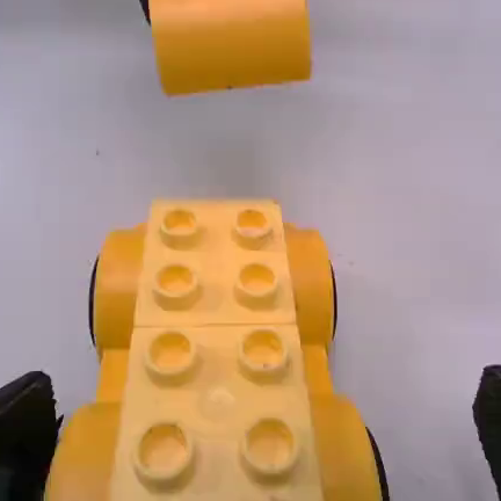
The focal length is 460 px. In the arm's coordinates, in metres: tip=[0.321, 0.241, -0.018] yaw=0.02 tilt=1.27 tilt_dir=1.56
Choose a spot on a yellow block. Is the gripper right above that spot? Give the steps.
Yellow block: at (229, 8)
Spot straight below the gripper: (268, 394)
Error right in the image ≈ -0.013 m
Error up in the image ≈ 0.052 m
Image right, in the arm's axes = (cos(yaw), sin(yaw)) = (cos(0.02), sin(0.02)) = (1.000, 0.020)
Image up, in the arm's axes = (-sin(yaw), cos(yaw)) = (-0.020, 1.000)
Move = error right × image right + error up × image up = -0.013 × (1.000, 0.020) + 0.052 × (-0.020, 1.000) = (-0.014, 0.052) m
Goal = tip + move = (0.321, 0.241) + (-0.014, 0.052) = (0.307, 0.293) m
Length of the move = √((-0.014)² + 0.052²) = 0.054 m
Lined up (within 0.02 m)? 0.054 ≥ 0.02, so no
